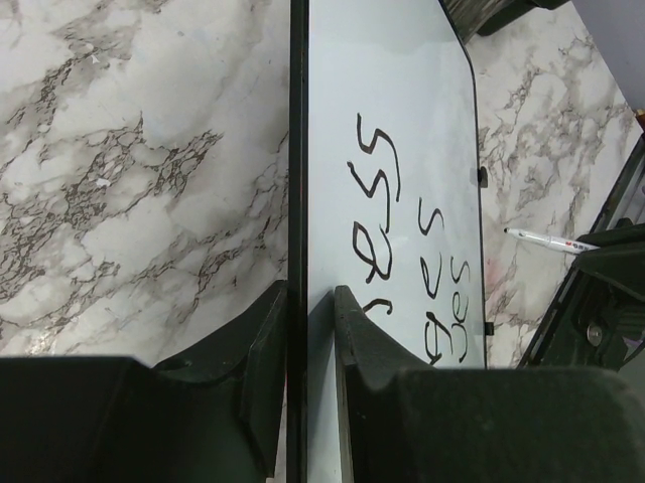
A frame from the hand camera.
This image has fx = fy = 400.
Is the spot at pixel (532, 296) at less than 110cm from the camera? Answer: Yes.
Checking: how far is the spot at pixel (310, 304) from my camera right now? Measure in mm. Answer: 131
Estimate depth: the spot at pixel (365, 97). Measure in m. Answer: 0.179
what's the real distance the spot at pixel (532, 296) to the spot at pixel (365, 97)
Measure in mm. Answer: 375
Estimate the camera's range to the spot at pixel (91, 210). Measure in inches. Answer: 10.2
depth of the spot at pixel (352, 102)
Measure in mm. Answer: 168
